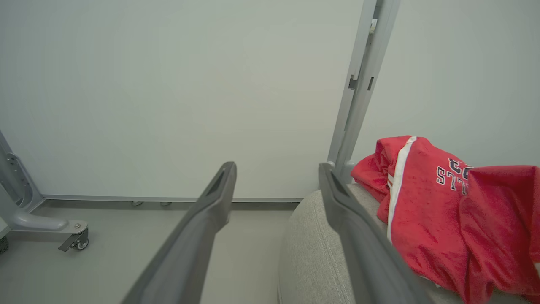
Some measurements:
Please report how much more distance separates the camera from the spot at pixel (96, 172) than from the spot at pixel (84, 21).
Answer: 0.200 meters
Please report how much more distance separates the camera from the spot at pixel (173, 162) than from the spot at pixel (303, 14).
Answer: 0.169 meters
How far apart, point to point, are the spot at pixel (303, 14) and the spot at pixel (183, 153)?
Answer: 0.498 meters
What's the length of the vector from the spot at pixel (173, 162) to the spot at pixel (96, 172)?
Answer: 0.255 meters
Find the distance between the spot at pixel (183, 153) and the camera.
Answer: 0.631 meters
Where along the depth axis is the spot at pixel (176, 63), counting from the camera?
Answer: 0.506 meters
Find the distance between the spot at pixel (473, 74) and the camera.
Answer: 0.564 meters
